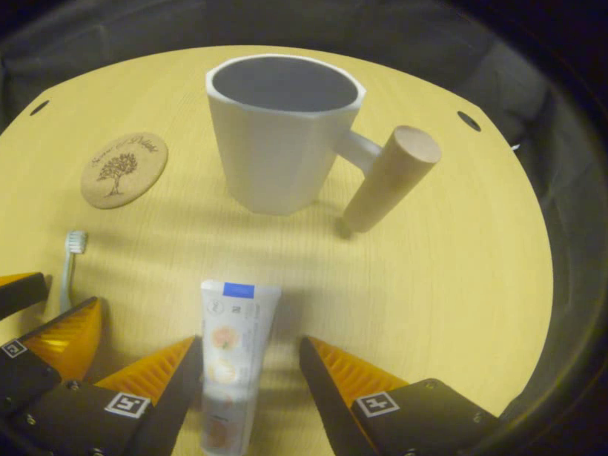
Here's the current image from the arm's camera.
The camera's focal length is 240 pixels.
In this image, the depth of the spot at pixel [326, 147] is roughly 0.10 meters.
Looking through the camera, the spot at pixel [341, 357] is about 0.11 meters away.
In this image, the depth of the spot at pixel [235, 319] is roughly 0.12 meters.
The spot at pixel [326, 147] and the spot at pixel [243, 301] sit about 0.10 meters from each other.
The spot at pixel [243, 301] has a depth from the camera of 0.12 meters.
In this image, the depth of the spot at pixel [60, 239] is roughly 0.12 meters.
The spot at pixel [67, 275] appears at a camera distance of 0.11 meters.
